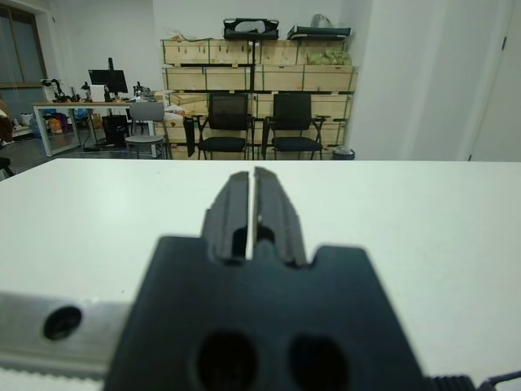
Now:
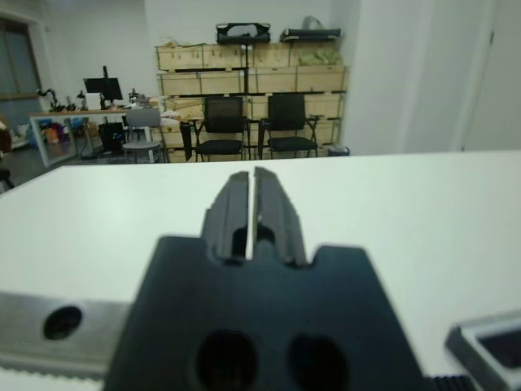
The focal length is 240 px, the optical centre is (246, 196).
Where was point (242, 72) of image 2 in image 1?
[248, 68]
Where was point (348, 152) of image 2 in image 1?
[353, 155]
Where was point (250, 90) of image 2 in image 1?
[256, 88]
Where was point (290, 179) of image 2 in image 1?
[291, 180]
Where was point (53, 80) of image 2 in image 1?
[58, 70]
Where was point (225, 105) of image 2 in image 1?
[230, 102]
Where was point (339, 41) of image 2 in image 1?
[348, 41]
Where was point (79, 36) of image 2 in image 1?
[86, 26]
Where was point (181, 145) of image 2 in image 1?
[184, 140]
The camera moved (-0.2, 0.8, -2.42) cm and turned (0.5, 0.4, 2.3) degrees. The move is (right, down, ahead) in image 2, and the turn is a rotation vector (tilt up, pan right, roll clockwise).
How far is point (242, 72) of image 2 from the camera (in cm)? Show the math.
Same point in image 1: (248, 68)
Lens distortion: small
With the camera's turn undone = (248, 68) rotated by (-0.5, -0.4, -2.3) degrees = (241, 71)
Parallax in x = 241 − 242 = -1 px, too small to triangulate
Estimated depth ≈ 222.3 cm
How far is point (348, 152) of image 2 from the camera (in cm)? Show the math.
Same point in image 1: (353, 155)
Lens distortion: small
With the camera's turn undone = (353, 155) rotated by (-0.5, -0.4, -2.3) degrees = (349, 153)
Parallax in x = 349 − 348 = 1 px, too small to triangulate
Estimated depth ≈ 202.3 cm
